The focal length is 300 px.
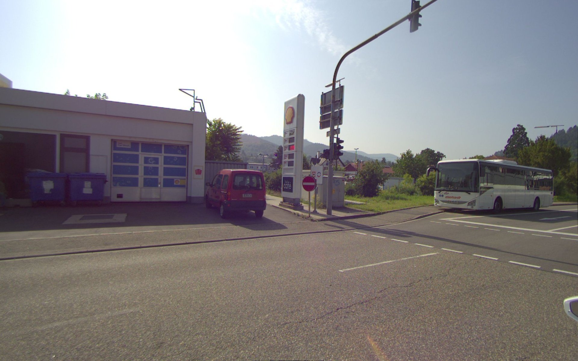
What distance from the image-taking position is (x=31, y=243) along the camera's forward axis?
262 inches

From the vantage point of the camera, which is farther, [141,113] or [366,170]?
[366,170]

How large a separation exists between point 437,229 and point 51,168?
49.7 ft

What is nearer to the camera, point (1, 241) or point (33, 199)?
point (1, 241)

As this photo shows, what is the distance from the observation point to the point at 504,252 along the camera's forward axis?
671 centimetres

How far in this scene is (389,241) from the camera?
25.7 feet

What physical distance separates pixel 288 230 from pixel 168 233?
3427 millimetres

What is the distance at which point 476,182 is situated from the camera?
52.9 feet

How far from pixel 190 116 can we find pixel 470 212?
15405mm

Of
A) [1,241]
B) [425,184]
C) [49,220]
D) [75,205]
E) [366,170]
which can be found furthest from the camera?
[425,184]

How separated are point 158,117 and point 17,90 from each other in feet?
16.5

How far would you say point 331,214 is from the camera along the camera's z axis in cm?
1208

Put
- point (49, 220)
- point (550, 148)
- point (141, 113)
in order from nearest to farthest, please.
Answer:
point (49, 220) < point (141, 113) < point (550, 148)

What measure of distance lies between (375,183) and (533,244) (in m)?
17.2

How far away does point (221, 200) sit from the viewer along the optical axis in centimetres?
1075

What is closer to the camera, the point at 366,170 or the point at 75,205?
the point at 75,205

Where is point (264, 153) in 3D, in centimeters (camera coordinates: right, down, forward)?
(-353, -371, 3867)

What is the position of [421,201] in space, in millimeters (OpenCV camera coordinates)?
(8786, 1224, 20059)

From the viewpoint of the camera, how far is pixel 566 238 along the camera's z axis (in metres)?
8.68

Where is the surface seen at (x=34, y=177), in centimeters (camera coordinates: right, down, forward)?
(-968, -21, 1116)

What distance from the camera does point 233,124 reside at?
880 inches

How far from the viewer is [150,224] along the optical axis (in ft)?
30.3

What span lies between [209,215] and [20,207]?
7131 millimetres
